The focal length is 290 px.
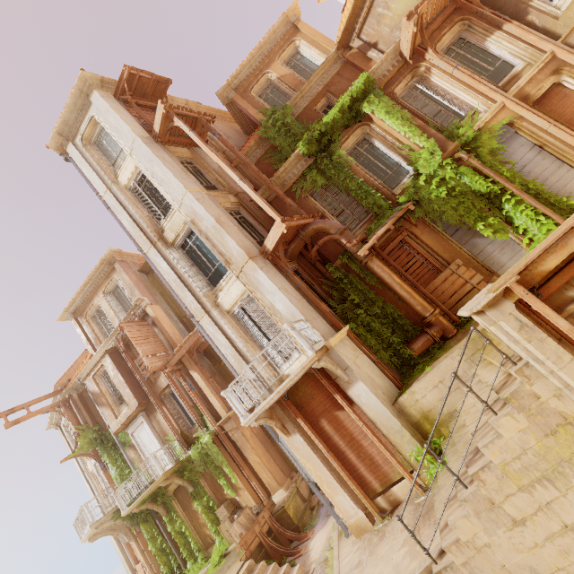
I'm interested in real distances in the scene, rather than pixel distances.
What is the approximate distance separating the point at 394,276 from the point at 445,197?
133 inches

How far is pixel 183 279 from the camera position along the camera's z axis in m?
11.3

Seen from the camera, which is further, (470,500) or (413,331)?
(413,331)

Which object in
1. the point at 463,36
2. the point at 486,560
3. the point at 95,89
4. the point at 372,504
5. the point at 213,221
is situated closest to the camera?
the point at 486,560

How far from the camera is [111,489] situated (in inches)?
656

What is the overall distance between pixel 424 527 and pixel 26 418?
21.2 metres

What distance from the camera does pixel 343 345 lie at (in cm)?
888

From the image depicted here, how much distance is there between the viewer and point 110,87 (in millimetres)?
13922

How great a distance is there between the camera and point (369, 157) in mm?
11938

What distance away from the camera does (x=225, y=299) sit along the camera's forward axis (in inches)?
420

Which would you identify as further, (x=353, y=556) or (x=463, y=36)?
(x=463, y=36)

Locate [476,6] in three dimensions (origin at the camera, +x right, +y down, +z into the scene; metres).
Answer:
(7.06, -10.43, 10.68)

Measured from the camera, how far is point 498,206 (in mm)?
9781

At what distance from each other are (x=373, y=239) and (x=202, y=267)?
660cm

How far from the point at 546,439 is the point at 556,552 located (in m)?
1.84

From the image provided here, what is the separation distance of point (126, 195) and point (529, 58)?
1654 cm

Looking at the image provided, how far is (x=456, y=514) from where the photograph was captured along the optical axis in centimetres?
549

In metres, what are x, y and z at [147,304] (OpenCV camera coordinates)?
(-8.12, 1.02, 16.70)

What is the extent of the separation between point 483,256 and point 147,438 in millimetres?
18910

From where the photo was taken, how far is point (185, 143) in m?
13.7

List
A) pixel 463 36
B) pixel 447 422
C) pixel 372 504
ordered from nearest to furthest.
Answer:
1. pixel 447 422
2. pixel 372 504
3. pixel 463 36

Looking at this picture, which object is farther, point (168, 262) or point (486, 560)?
point (168, 262)

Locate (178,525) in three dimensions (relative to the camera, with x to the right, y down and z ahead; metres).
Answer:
(-5.66, 12.48, 15.04)
